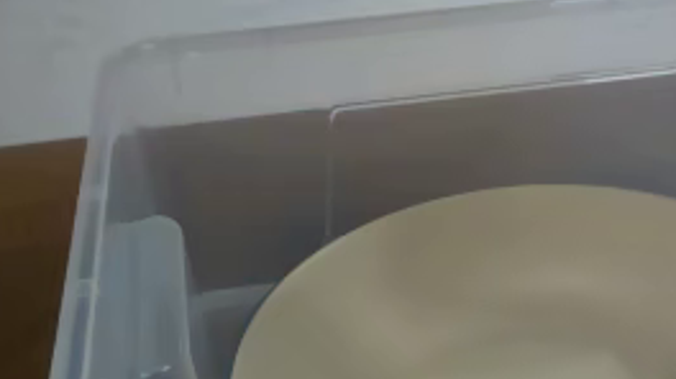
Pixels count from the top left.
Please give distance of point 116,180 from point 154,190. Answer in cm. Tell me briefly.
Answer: The distance is about 9.3 cm.
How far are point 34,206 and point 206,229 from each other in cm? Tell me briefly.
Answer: About 18.9 cm.
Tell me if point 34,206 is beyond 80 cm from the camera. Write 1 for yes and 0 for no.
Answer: 0
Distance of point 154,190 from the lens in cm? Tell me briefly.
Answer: Somewhere near 37.2 cm.
